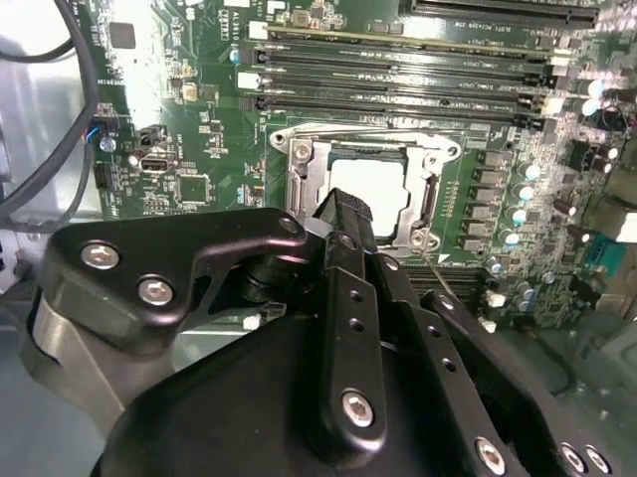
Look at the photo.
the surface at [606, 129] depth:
21.0 cm
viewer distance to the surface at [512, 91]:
20.2 cm
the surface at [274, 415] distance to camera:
6.5 cm
